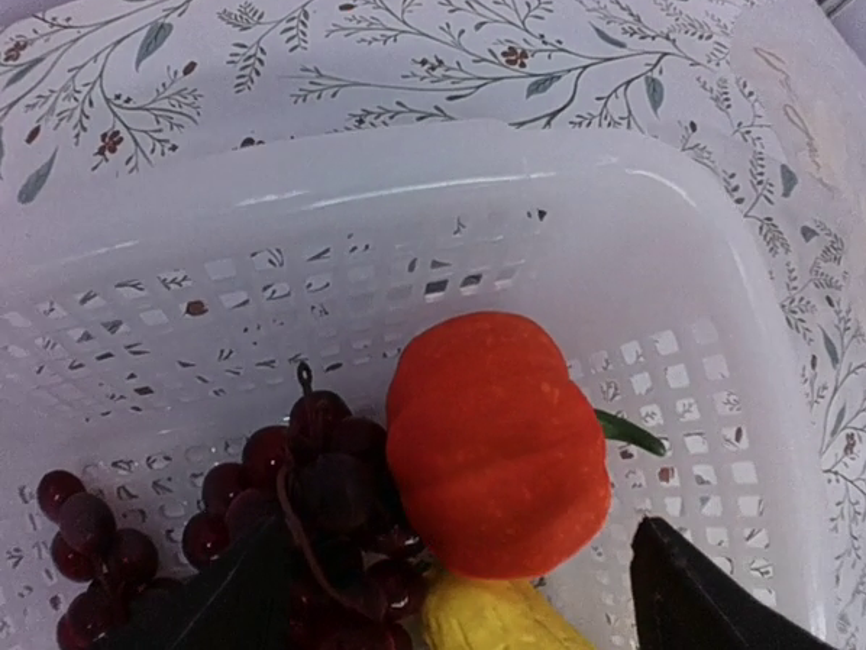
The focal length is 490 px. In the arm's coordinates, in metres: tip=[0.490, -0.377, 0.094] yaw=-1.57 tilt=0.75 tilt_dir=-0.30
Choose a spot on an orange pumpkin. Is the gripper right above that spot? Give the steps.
Orange pumpkin: at (497, 440)
Where the gripper would land: (444, 532)
Gap right in the picture ≈ 0.010 m
Gap up in the picture ≈ 0.023 m
Picture right, in the arm's axes = (cos(yaw), sin(yaw)) = (cos(-1.57), sin(-1.57)) = (0.001, -1.000)
Picture up, in the arm's axes = (-sin(yaw), cos(yaw)) = (1.000, 0.001)
Move = gap right × picture right + gap up × picture up = 0.010 × (0.001, -1.000) + 0.023 × (1.000, 0.001) = (0.023, -0.010) m
Target = tip + move = (0.490, -0.377) + (0.023, -0.010) = (0.513, -0.387) m
Length of the move = √(0.023² + (-0.010)²) = 0.025 m
Lined up (within 0.02 m)? 0.025 ≥ 0.02, so no
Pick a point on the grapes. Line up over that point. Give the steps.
Grapes: at (312, 484)
Where the gripper would land: (444, 532)
Gap right in the picture ≈ -0.031 m
Gap up in the picture ≈ 0.012 m
Picture right, in the arm's axes = (cos(yaw), sin(yaw)) = (cos(-1.57), sin(-1.57)) = (0.001, -1.000)
Picture up, in the arm's axes = (-sin(yaw), cos(yaw)) = (1.000, 0.001)
Move = gap right × picture right + gap up × picture up = -0.031 × (0.001, -1.000) + 0.012 × (1.000, 0.001) = (0.012, 0.031) m
Target = tip + move = (0.490, -0.377) + (0.012, 0.031) = (0.502, -0.346) m
Length of the move = √(0.012² + 0.031²) = 0.033 m
Lined up before moving (within 0.02 m)? 0.033 ≥ 0.02, so no
